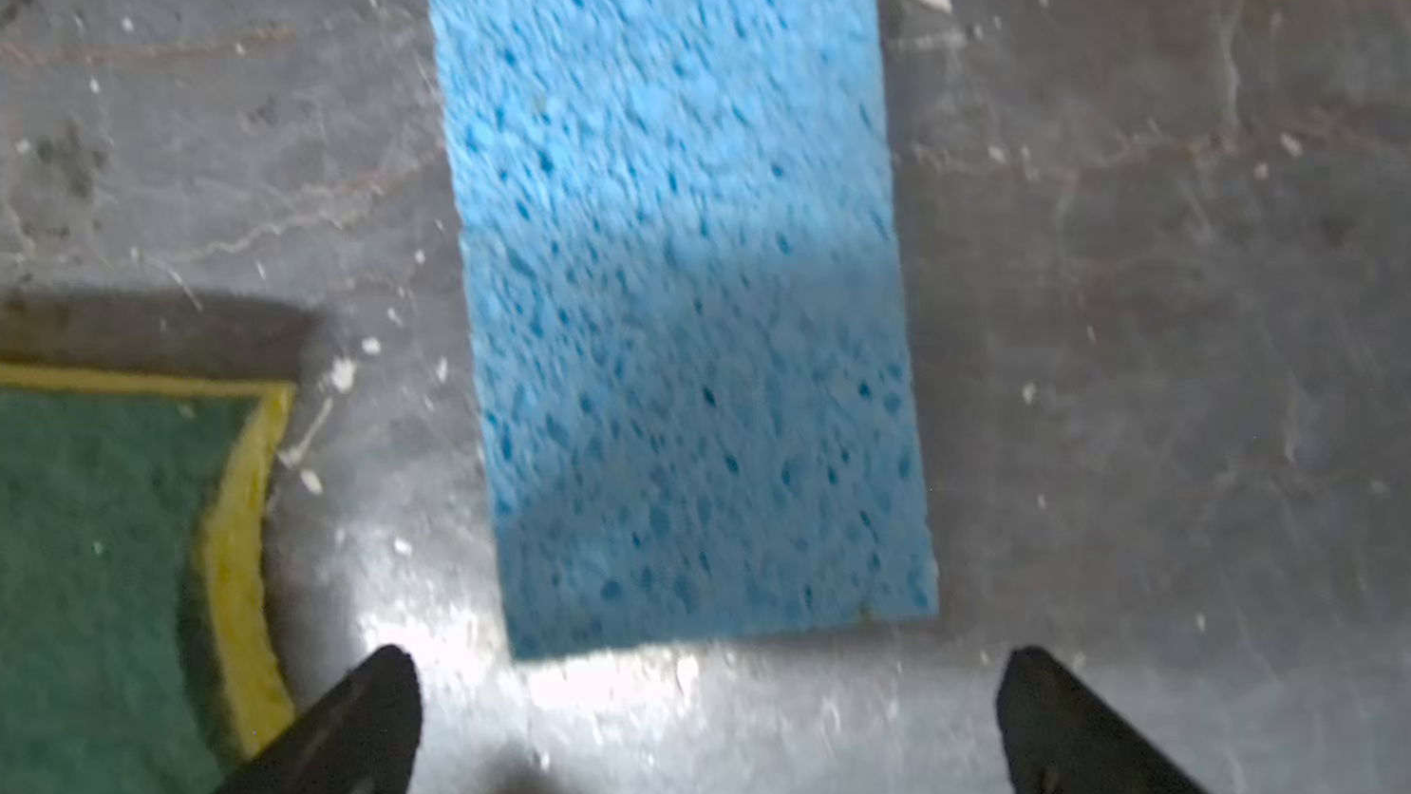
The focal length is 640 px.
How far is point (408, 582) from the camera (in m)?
0.12
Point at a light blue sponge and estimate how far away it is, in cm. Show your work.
Position in the image: (660, 34)
Endpoints: (465, 290), (896, 244)
Size in pixels = √((896 − 465)² + (290 − 244)²) = 433 px
Real size ≈ 7.3 cm
Depth = focal length × real size ÷ size in pixels = 640 × 7.3 ÷ 433 = 10.8 cm
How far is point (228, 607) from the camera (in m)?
0.11
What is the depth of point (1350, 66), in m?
0.12
